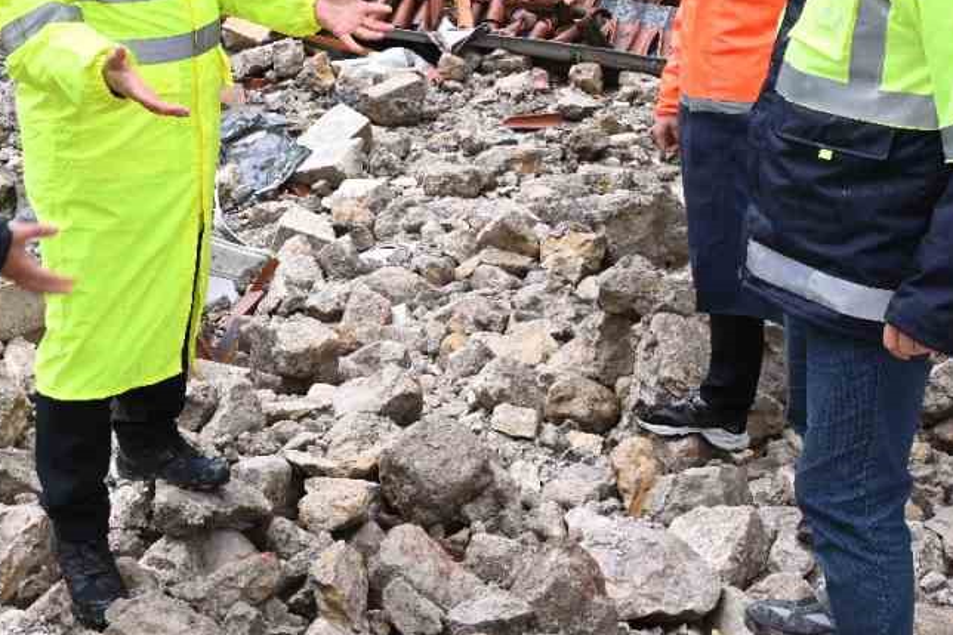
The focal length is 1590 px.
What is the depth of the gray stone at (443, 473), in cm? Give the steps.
Opposite edges: (377, 473), (494, 473)
Physical span: about 29.3 cm
Span in pixels = 494 - 377 = 117 px
Depth = focal length * physical span / span in pixels = 1590 * 29.3 / 117 = 398.2 cm
